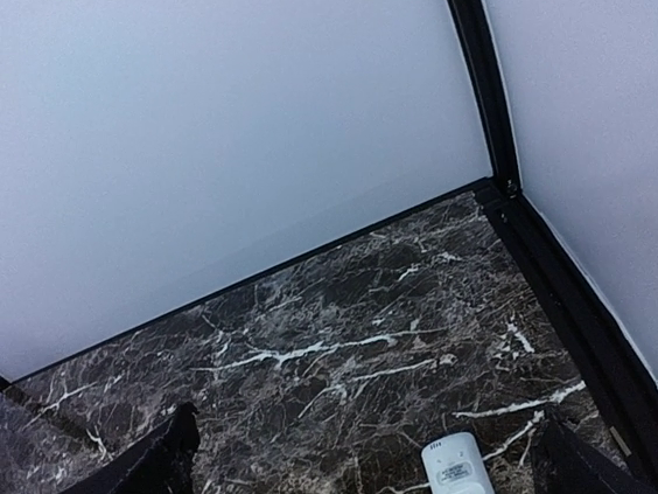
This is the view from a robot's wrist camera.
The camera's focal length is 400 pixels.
the white remote distance along gripper axis - 11 centimeters
lateral correction for the white remote - Right
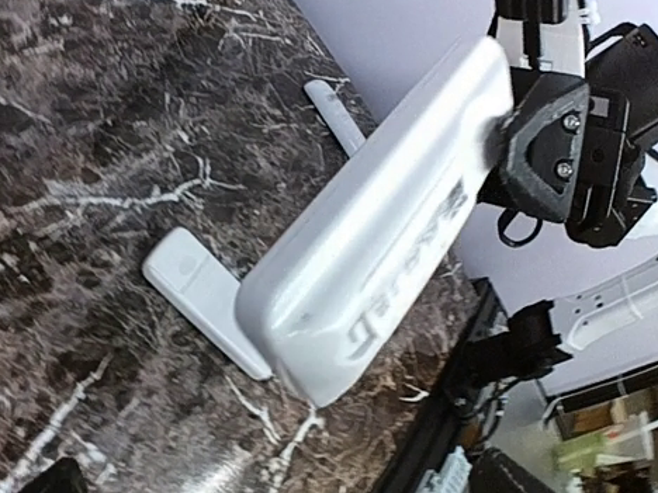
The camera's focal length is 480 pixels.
the white remote seen at <183, 270> distance along gripper axis - 25 centimeters
lateral correction for the white remote seen at <183, 270> - Left
